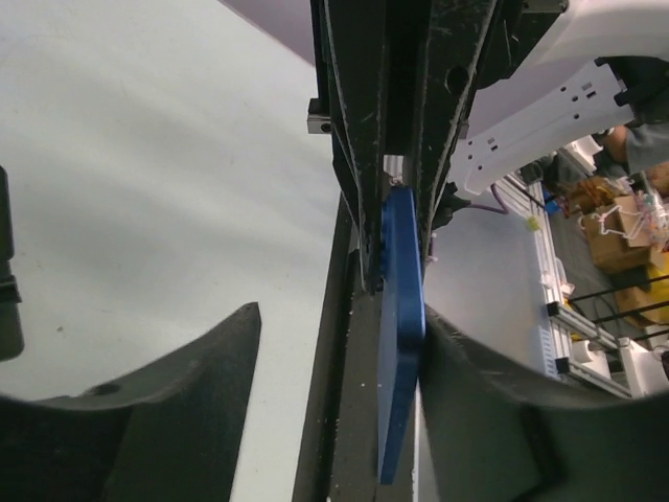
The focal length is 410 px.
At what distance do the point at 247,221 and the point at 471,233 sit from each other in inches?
19.04

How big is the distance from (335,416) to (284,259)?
0.635 feet

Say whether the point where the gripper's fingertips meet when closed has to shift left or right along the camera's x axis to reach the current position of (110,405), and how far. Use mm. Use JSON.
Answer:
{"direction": "left", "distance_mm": 31}

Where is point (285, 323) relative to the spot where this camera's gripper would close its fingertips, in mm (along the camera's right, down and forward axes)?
(-59, 63, 324)

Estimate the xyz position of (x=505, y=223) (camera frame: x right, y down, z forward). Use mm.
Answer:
(374, -70, 911)

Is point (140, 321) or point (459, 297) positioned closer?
point (140, 321)

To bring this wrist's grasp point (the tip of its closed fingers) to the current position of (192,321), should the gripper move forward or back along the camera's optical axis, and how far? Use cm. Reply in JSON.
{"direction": "forward", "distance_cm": 25.9}

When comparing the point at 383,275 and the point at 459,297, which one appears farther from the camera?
the point at 459,297

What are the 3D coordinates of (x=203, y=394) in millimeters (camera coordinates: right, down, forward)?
(-29, 30, 87)

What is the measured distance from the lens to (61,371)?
0.328 metres

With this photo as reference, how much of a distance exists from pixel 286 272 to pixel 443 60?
386 millimetres

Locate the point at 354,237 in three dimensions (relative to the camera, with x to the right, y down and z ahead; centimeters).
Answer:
(2.4, -2.4, 58.7)

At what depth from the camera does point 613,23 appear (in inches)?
11.38

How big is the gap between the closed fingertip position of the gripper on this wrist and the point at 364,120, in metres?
0.068

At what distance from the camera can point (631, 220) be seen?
329.9 centimetres

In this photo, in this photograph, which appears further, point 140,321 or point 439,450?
point 140,321

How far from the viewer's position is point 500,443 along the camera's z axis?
66 millimetres

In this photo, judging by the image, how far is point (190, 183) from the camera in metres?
0.467

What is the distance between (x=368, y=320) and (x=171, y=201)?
0.923 ft

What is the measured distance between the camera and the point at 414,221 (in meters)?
0.141

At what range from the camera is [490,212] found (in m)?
0.888

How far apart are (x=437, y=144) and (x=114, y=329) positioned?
1.106 feet

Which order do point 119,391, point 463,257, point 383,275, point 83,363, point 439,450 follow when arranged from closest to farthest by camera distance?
point 119,391 < point 439,450 < point 383,275 < point 83,363 < point 463,257

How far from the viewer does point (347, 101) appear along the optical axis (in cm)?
14.8

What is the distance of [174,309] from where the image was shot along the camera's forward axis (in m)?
0.402

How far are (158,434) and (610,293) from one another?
4.201 metres

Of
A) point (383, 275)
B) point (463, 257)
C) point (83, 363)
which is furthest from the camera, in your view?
point (463, 257)
